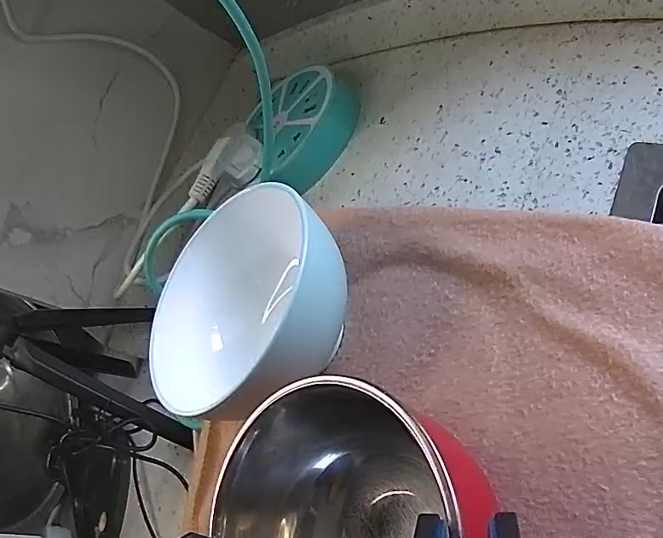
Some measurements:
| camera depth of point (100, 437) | 0.482 m |
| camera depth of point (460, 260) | 0.216 m |
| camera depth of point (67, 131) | 0.419 m |
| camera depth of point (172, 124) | 0.481 m |
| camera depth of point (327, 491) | 0.181 m |
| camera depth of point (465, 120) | 0.304 m |
